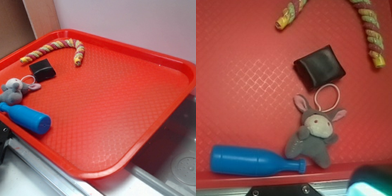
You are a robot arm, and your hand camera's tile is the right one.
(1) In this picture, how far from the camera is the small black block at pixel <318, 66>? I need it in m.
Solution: 0.282 m
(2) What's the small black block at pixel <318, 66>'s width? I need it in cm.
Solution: 4.9 cm
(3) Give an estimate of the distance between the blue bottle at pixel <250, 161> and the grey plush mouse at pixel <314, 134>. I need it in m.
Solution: 0.080 m
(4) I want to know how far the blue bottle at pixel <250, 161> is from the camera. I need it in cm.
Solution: 26.9 cm
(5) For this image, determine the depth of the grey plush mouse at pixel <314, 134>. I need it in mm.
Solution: 265 mm
